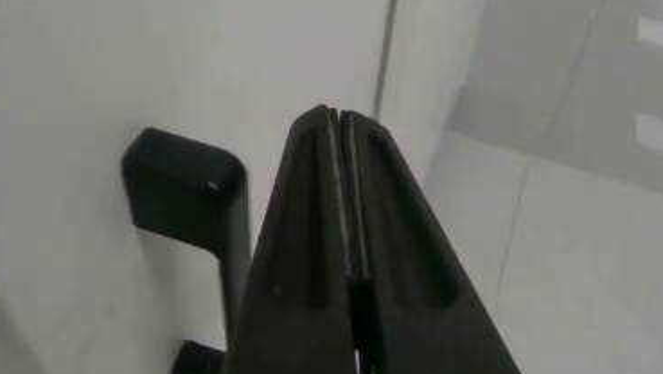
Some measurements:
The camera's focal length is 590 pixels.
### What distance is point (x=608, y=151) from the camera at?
Maybe 113.8 cm.

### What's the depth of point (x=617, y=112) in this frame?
Point (x=617, y=112) sits about 108.2 cm away.

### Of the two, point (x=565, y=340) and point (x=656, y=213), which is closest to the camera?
Point (x=565, y=340).

